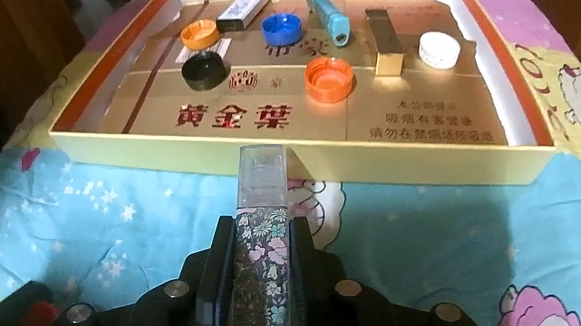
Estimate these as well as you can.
Q: If the robot picked up the blue cap at (281,29), would it need to carry it left or right to reach the colourful cartoon cloth at (501,264)?
A: right
Q: If the black cap at (205,70) were picked up and set down at the colourful cartoon cloth at (501,264), which way would it have moved across the image: left or right?
A: right
Q: If the colourful cartoon cloth at (501,264) were pushed to the black cap at (205,70), would it move closer to the viewer or farther from the viewer?
A: farther
Q: hey, quick one: if someone slid the blue cap at (281,29) over to the colourful cartoon cloth at (501,264), would it be getting closer to the camera or farther from it?
A: closer
Q: Is the black cap at (205,70) narrow enough relative to a 5.6 centimetres gripper opening? Answer yes or no.
A: yes
Q: To put the blue cap at (281,29) at the colourful cartoon cloth at (501,264), which way in the frame must it move? Answer with up or down.
A: down
